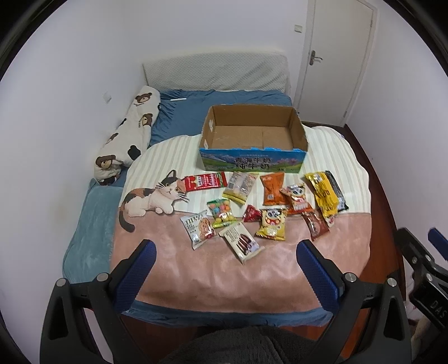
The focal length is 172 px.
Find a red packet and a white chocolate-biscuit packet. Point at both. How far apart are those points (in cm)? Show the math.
Red packet: pixel (206, 181), depth ~ 59.5 cm
White chocolate-biscuit packet: pixel (241, 245), depth ~ 49.3 cm
Offset in the image plane ~ 22.7 cm
Depth offset = 59.5 - 49.3 = 10.2 cm
Straight-line distance = sqrt(offset in the image plane**2 + depth offset**2) = sqrt(22.7**2 + 10.2**2) = 24.9 cm
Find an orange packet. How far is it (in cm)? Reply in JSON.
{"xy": [273, 188], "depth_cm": 57.2}
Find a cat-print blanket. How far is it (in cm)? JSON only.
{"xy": [224, 280], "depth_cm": 46.0}
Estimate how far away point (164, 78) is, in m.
1.40
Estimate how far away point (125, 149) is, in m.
0.95
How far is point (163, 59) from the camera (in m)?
1.24
